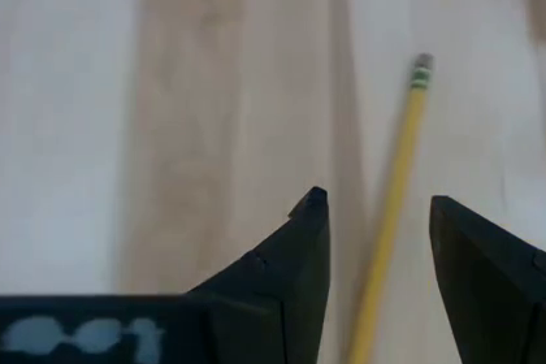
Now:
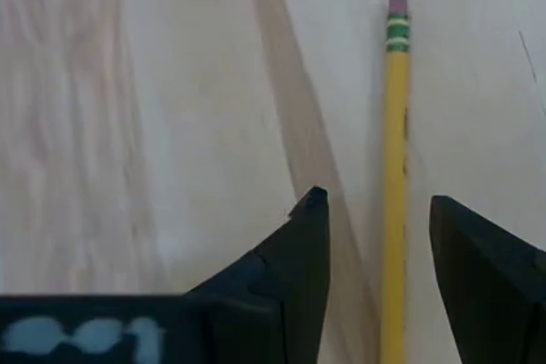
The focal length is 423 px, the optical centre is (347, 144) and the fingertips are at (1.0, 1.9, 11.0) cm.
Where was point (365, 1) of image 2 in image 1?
[405, 51]
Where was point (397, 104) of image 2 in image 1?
[410, 126]
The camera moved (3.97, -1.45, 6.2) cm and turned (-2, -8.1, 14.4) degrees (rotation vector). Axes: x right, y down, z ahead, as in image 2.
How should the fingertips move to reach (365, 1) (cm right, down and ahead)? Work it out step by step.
In image 1: (405, 51)
Lens distortion: small
Without the rotation = (405, 51) rotated by (2, 8.1, -14.4) degrees = (440, 13)
Parallax in x = 440 - 365 = 75 px
Pixels from centre = 440 - 347 = 93 px
Depth = (focal length * move right - pixels from centre * move ahead) / parallax = (423 * 3.97 - 93 * 6.2) / 75 = (1679.31 - 576.6) / 75 = 1102.71 / 75 = 14.7 cm
Right of the camera = (x - centre x) * depth / focal length = (365 - 347) * 14.7 / 423 = 0.6 cm
Down from the camera = (y - centre y) * depth / focal length = (1 - 144) * 14.7 / 423 = -5.0 cm
From the fingertips = (right, down, depth) - fingertips = (0.6, -5.0, 14.7) - (1.0, 1.9, 11.0) = (-0.4, -6.9, 3.7) cm
If I closed now, would that point be between the fingertips? no
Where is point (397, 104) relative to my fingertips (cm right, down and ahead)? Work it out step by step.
In image 1: (410, 126)
Lens distortion: small
Without the rotation = (410, 126) rotated by (2, 8.1, -14.4) degrees = (464, 87)
Parallax in x = 464 - 397 = 67 px
Pixels from centre = 464 - 347 = 117 px
Depth = (focal length * move right - pixels from centre * move ahead) / parallax = (423 * 3.97 - 117 * 6.2) / 67 = (1679.31 - 725.4) / 67 = 953.91 / 67 = 14.2 cm
Right of the camera = (x - centre x) * depth / focal length = (397 - 347) * 14.2 / 423 = 1.7 cm
Down from the camera = (y - centre y) * depth / focal length = (104 - 144) * 14.2 / 423 = -1.3 cm
From the fingertips = (right, down, depth) - fingertips = (1.7, -1.3, 14.2) - (1.0, 1.9, 11.0) = (0.7, -3.2, 3.2) cm
If I closed now, would that point be between the fingertips? no
